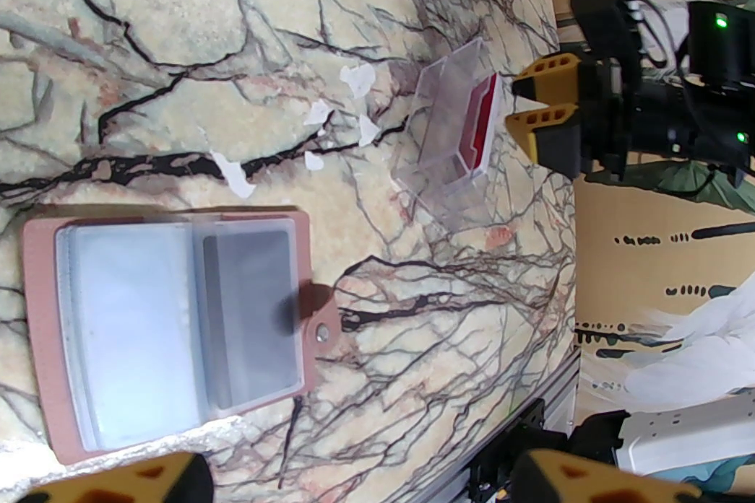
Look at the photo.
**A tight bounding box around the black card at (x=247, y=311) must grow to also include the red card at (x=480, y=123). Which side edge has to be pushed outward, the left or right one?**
right

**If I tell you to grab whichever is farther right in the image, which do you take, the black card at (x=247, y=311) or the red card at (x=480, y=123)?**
the red card

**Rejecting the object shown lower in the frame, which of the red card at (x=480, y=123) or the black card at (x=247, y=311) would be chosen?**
the red card

